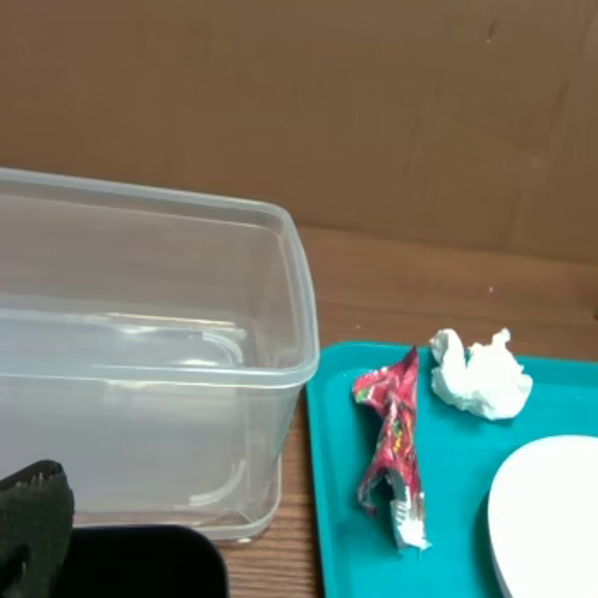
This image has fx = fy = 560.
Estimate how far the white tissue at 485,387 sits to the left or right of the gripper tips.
right 99 millimeters
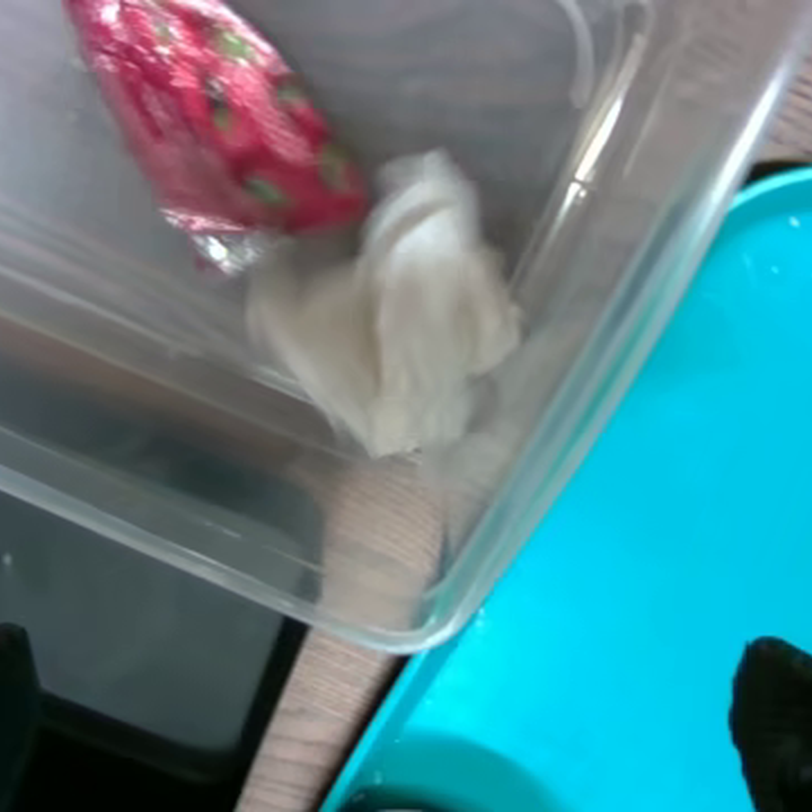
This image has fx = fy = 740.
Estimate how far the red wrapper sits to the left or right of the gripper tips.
left 47 millimeters
